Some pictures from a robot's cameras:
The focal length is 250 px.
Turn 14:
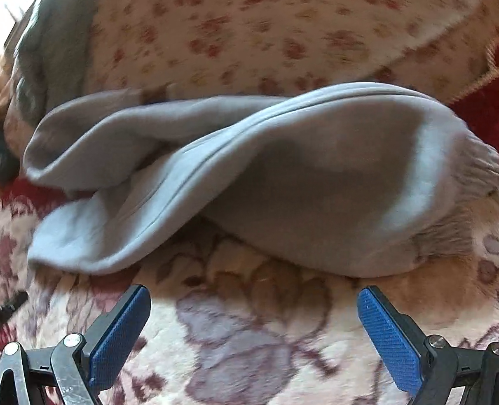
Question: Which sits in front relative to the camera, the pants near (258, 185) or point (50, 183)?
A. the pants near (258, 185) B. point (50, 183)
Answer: A

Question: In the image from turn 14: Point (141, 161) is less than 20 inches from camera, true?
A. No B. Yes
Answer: B

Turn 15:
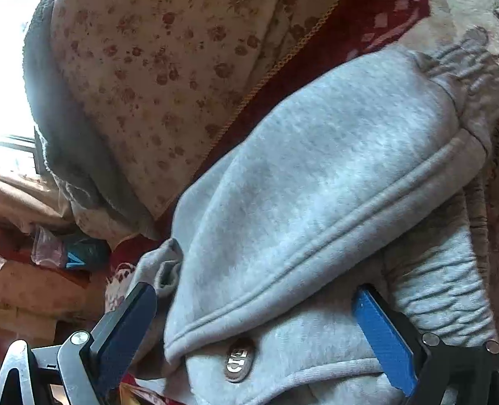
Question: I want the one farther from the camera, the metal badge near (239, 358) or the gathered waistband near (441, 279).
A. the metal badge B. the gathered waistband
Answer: A

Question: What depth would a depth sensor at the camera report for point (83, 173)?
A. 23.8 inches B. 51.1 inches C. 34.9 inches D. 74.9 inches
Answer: A

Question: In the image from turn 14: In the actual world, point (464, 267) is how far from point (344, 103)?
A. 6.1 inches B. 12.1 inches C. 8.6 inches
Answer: A

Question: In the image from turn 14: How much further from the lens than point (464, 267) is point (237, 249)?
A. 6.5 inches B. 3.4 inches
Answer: B

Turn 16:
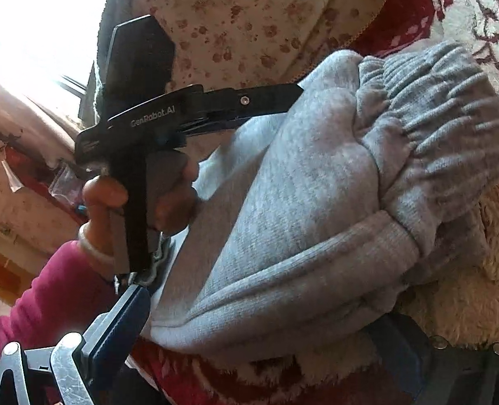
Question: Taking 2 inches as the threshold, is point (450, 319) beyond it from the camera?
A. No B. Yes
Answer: B

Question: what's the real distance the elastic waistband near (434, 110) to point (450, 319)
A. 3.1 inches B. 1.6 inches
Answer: A

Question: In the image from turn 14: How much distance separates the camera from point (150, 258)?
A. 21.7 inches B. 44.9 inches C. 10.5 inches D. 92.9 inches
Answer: C

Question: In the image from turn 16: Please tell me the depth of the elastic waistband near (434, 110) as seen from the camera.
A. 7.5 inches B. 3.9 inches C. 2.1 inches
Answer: C

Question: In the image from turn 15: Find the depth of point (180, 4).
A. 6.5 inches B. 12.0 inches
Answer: B

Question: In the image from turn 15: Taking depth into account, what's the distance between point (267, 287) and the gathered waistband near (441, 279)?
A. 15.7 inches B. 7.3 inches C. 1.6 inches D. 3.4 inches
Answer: D

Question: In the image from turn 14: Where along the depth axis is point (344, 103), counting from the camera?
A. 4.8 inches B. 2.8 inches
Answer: A

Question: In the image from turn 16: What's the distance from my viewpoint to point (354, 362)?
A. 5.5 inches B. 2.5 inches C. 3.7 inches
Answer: C

